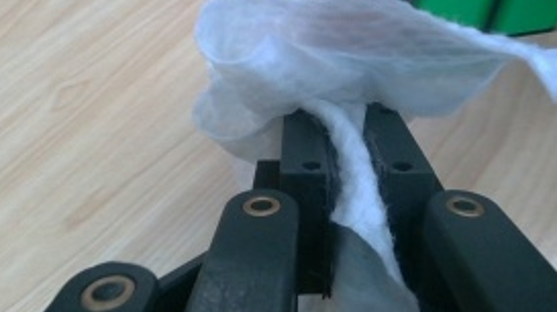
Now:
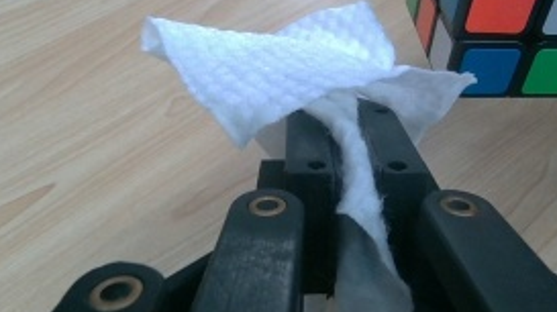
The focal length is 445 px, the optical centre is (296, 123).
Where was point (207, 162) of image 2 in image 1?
[99, 158]
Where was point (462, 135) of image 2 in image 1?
hidden
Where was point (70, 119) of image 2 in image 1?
out of view
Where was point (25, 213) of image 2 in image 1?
out of view
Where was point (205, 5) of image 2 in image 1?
out of view
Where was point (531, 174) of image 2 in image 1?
[448, 120]
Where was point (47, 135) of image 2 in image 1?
out of view
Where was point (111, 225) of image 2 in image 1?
out of view
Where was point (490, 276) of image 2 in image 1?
on the gripper
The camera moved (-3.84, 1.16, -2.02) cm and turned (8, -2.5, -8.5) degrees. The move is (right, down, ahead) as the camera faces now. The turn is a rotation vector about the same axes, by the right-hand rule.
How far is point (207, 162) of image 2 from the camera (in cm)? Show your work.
Match in image 1: (99, 158)
Lens distortion: small
Corrected for the turn = (99, 158) rotated by (-8, 2.5, 8.5) degrees = (111, 192)
Shift in x = 111 - 207 = -96 px
Pixels from centre = 111 - 296 = -185 px
Depth = (focal length × move right - pixels from centre × move ahead) / shift = (445 × (-3.84) - (-185) × (-2.02)) / (-96) = (-1708.8 - 373.7) / (-96) = -2082.5 / (-96) = 21.7 cm
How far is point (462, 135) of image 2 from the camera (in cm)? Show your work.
Match in image 1: hidden, so can't triangulate
Depth by eye ≈ 22.2 cm
